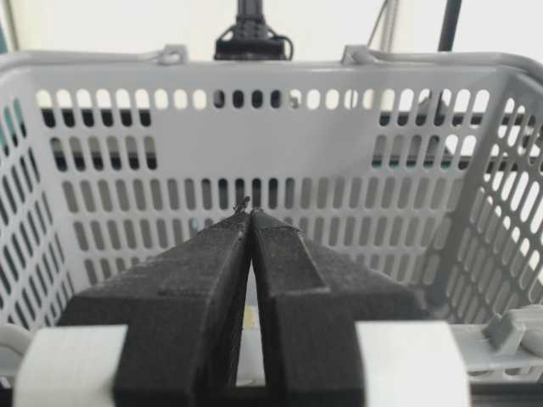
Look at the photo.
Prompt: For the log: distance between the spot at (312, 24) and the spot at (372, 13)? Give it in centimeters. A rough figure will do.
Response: 11 cm

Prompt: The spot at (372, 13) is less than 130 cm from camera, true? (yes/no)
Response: yes

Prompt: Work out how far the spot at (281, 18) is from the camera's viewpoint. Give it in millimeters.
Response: 947 mm

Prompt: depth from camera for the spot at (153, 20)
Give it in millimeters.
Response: 943 mm

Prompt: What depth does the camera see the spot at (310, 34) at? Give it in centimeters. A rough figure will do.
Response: 96 cm

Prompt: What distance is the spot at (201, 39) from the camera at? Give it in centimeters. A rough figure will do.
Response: 96 cm

